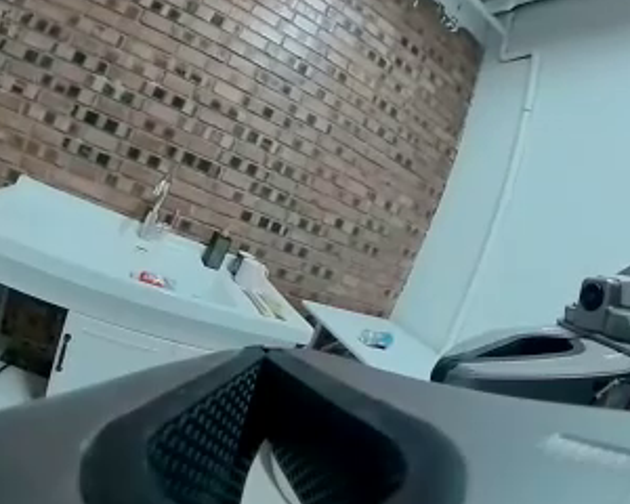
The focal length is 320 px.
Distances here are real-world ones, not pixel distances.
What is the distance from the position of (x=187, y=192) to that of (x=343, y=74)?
0.855 m

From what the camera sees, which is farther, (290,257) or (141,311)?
(290,257)

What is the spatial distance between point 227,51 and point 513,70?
1568 mm

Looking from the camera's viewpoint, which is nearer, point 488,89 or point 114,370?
point 114,370

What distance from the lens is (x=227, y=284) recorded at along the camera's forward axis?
42.40 inches

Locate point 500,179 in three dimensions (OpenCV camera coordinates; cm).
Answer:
(94.4, -33.7, 149.1)

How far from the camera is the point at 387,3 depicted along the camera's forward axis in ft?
4.203

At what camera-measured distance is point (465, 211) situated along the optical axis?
1.635 meters

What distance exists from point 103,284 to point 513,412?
77.1 centimetres

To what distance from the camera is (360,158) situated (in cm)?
144.8

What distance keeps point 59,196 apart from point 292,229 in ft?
3.099

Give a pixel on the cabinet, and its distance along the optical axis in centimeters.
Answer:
[47, 299], 61.4 centimeters

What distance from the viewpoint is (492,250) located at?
1.457m

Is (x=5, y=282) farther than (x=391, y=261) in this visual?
No

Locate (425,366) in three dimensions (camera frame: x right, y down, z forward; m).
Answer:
(0.446, 0.464, 1.266)

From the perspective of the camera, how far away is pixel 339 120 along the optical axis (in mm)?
1341

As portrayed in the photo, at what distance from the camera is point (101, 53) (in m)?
0.822

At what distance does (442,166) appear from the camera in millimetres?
1729
